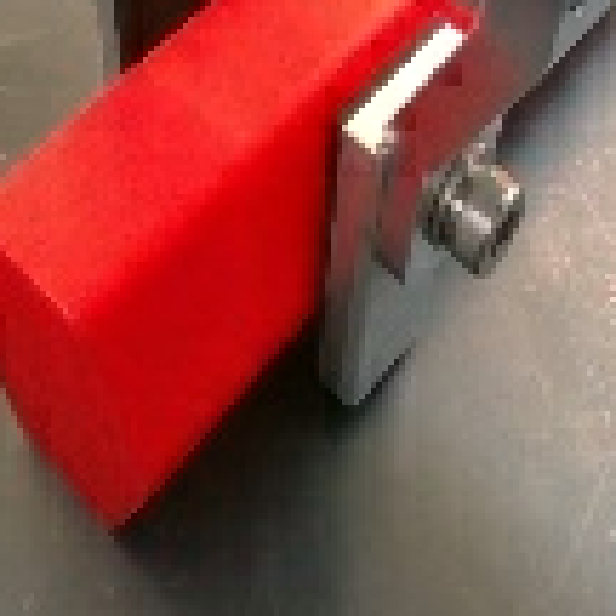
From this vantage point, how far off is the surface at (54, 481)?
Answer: Roughly 5.2 inches from the viewpoint.
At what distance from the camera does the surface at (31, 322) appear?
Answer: Approximately 4.6 inches.
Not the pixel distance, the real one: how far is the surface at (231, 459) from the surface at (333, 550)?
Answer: Roughly 0.8 inches.
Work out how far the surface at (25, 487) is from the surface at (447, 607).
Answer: About 2.5 inches.
